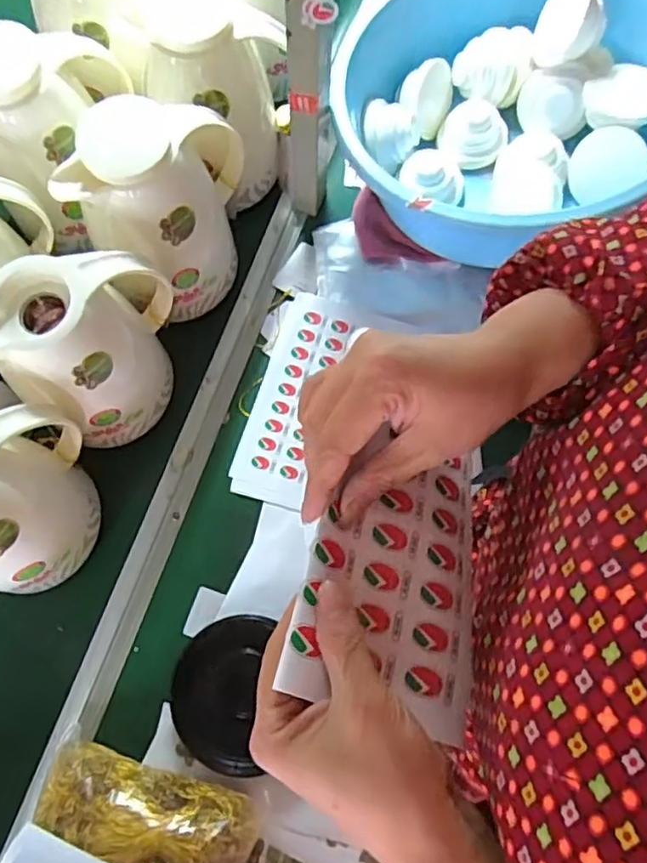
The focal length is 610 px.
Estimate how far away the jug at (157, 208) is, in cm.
60.5
